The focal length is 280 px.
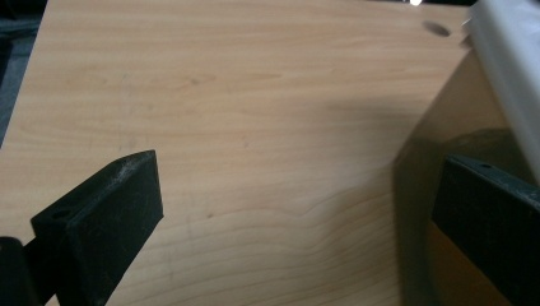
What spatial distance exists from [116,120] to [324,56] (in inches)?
9.65

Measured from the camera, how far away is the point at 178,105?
0.827 feet

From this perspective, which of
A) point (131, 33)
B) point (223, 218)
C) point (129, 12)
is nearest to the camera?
point (223, 218)

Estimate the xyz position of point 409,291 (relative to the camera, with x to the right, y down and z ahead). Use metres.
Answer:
(0.096, 0.095, 0.189)

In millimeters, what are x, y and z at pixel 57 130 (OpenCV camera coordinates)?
(-165, -18, 214)

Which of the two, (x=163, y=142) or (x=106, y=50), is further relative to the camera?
(x=106, y=50)

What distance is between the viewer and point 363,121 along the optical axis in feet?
0.93

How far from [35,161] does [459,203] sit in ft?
0.82

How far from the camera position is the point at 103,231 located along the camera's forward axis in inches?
2.50

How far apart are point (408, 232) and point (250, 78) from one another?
0.679ft

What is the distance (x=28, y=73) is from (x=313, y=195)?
271 mm

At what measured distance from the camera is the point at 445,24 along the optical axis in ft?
1.55

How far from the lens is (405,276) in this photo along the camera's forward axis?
195mm

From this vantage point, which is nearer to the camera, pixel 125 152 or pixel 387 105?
pixel 125 152

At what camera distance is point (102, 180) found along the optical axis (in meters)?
0.07

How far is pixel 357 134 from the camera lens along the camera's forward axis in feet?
0.89

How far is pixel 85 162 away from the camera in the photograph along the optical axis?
20.2 cm
